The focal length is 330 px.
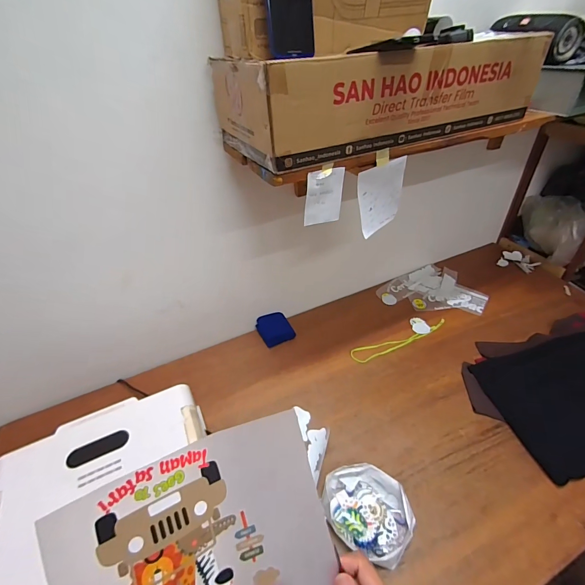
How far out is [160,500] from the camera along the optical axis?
269mm

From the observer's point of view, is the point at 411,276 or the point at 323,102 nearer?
the point at 323,102

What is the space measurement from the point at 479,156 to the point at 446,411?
101.2 centimetres

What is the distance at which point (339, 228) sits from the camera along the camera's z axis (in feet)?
4.000

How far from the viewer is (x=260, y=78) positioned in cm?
47.8

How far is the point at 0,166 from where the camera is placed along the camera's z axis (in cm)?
61.6

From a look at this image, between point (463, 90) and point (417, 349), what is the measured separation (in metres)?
0.752

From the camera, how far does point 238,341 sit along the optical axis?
117.6 centimetres

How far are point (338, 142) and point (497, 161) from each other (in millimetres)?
1112

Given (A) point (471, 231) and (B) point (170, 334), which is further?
(A) point (471, 231)

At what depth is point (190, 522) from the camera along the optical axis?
279mm

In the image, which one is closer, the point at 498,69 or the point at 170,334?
the point at 498,69

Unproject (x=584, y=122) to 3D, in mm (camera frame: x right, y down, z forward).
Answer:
(994, -578, 1119)

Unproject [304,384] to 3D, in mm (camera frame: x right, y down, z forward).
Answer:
(38, 286, 1024)

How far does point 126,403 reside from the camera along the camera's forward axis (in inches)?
31.18

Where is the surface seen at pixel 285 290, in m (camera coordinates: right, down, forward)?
(-0.026, -0.006, 1.207)

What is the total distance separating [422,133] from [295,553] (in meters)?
0.699

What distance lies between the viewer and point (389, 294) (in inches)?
51.46

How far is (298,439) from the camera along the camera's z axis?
1.021 ft

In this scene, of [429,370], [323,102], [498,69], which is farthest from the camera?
[429,370]

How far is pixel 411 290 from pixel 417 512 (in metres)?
0.805

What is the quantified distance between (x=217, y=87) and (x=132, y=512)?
713 mm

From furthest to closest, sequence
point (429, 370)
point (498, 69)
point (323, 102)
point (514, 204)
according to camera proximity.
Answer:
point (514, 204), point (429, 370), point (498, 69), point (323, 102)
